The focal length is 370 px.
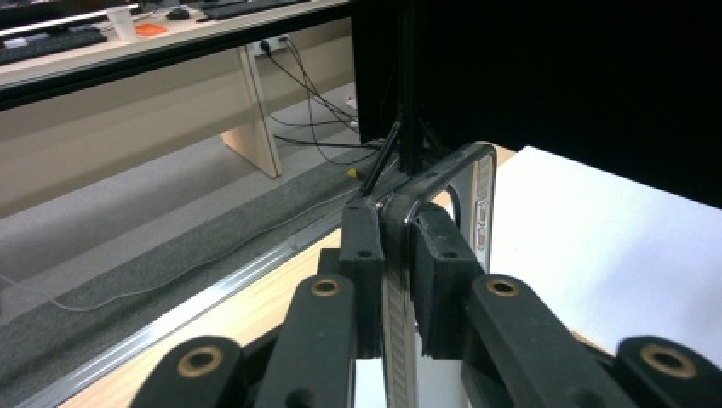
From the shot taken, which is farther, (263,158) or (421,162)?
(263,158)

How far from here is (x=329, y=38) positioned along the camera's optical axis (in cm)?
169.4

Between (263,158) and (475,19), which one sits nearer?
(475,19)

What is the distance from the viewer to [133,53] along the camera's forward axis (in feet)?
2.857

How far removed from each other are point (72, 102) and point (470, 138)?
1.414 metres

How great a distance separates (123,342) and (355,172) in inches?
45.73

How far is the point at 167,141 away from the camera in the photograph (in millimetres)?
1483

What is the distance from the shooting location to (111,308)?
1315 mm

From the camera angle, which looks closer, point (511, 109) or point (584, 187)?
point (584, 187)

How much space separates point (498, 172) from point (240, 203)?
1.383 metres

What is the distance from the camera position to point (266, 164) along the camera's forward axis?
6.131 feet

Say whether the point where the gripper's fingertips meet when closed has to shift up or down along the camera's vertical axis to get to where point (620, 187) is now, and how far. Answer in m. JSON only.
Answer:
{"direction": "up", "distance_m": 0.032}

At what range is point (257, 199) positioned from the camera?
5.734 feet

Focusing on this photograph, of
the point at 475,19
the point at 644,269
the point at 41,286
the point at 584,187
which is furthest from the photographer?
the point at 41,286

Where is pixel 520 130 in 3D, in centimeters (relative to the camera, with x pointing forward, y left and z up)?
(127.0, -55.1, 25.7)

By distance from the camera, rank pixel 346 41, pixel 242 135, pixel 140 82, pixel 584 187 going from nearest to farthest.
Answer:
pixel 584 187 → pixel 140 82 → pixel 346 41 → pixel 242 135

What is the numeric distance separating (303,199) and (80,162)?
0.852 m

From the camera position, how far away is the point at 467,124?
143.7 cm

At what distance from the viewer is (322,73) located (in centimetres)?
175.5

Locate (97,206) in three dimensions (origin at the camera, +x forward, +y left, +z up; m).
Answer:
(1.812, 1.298, -0.011)

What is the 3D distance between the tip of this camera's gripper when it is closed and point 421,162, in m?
1.647

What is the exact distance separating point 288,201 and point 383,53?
768 mm

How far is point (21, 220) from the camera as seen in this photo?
1762 millimetres

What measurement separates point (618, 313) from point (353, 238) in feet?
1.373

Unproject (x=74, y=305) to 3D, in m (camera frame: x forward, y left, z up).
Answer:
(1.342, 1.049, -0.370)

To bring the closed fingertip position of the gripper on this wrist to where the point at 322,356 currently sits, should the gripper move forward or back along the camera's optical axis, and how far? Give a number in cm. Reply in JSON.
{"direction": "back", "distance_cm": 6.0}

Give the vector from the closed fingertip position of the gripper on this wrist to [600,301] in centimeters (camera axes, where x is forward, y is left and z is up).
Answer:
(28.5, -25.1, -9.9)
